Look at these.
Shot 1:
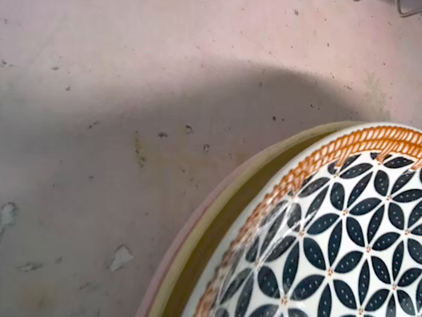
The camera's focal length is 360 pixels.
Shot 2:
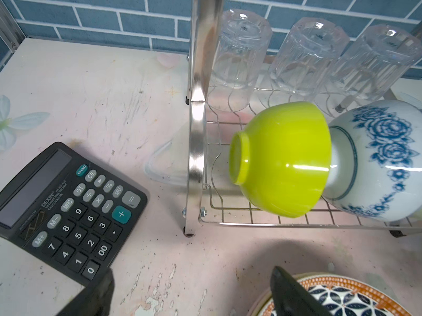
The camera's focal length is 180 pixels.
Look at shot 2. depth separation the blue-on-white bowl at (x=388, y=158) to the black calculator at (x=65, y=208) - 34 mm
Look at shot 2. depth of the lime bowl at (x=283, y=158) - 145 mm
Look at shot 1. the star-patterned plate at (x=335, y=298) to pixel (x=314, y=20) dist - 141 mm
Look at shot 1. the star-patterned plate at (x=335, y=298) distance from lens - 160 mm
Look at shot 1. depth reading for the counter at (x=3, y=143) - 131 mm
